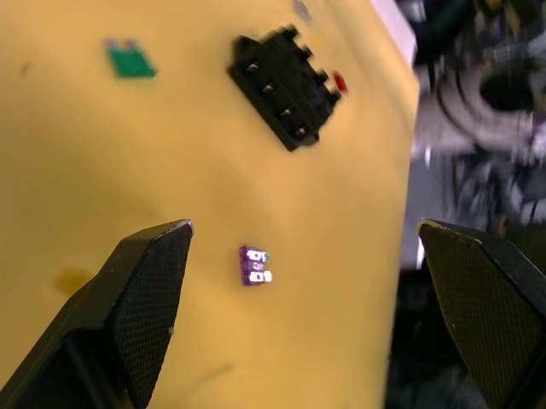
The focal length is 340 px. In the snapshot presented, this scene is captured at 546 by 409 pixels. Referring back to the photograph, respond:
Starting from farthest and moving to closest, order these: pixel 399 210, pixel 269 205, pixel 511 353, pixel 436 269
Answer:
pixel 399 210, pixel 269 205, pixel 436 269, pixel 511 353

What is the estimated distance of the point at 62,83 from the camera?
12.1 centimetres

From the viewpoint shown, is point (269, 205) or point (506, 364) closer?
point (506, 364)

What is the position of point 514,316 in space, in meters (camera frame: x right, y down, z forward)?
(0.045, 0.021, 0.062)

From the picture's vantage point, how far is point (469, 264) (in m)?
0.076

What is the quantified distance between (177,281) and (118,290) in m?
0.028

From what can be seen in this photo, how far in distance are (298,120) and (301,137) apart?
0.034 ft

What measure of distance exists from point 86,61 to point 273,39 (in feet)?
0.340

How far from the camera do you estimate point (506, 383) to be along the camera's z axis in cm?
6.4

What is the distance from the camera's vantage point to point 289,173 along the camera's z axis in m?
0.196

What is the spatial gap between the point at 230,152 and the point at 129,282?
4.48 inches

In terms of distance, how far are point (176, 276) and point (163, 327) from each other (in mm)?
14

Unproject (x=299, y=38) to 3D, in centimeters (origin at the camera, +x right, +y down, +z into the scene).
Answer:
(2.0, -12.9, 25.9)

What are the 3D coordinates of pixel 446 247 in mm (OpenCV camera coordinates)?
(45, 11, 87)

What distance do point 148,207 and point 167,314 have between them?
2.28 inches

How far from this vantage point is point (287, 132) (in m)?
0.197

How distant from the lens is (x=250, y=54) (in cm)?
18.6

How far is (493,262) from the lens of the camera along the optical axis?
69mm

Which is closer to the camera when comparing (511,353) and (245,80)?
(511,353)

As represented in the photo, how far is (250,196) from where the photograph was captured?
16.8cm

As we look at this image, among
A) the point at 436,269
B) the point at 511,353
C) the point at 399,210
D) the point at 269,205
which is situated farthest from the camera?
the point at 399,210

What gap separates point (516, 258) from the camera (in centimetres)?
6.9

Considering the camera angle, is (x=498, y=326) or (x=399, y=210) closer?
(x=498, y=326)
